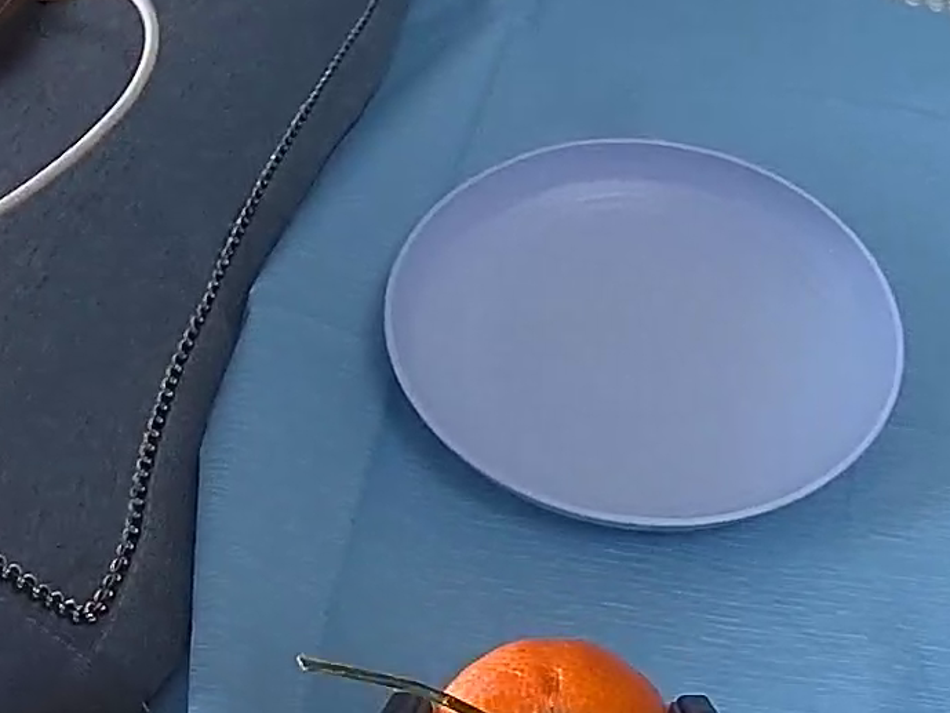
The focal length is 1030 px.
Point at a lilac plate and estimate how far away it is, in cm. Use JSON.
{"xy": [634, 330], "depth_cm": 40.1}
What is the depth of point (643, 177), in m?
0.441
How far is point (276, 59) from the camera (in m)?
0.406
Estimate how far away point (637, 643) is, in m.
0.335
